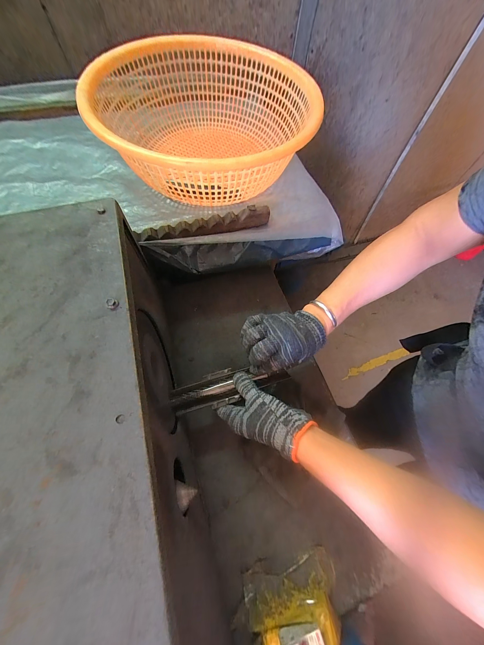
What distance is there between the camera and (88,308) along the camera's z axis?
232 mm

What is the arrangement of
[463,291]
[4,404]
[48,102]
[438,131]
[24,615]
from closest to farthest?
[24,615] < [4,404] < [48,102] < [438,131] < [463,291]

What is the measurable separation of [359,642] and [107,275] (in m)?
0.51

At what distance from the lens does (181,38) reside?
445 mm

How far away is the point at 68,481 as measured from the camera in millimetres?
168

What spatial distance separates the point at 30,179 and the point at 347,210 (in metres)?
1.37

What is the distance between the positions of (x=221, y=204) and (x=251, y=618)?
610 millimetres

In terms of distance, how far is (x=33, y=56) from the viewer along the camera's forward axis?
0.51 metres

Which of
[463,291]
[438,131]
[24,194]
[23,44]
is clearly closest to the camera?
[24,194]

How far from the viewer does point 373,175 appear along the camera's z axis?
1141 mm

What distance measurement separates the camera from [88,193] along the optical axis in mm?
446

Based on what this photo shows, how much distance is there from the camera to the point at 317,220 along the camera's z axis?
458mm

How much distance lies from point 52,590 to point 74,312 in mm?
204

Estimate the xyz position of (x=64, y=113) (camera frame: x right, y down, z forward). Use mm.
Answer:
(-450, -530, 576)

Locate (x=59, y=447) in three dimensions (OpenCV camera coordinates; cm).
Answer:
(-14.2, 9.7, 17.7)

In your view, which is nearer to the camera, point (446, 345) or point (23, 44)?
point (446, 345)

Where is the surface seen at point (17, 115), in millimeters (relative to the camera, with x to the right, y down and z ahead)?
(-552, -511, 560)

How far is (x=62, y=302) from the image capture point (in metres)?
0.23

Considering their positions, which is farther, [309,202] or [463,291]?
[463,291]

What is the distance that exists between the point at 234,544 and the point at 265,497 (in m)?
0.07

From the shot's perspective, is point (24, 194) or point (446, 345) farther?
point (24, 194)

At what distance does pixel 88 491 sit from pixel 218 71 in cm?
74.8

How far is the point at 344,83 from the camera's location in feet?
2.51
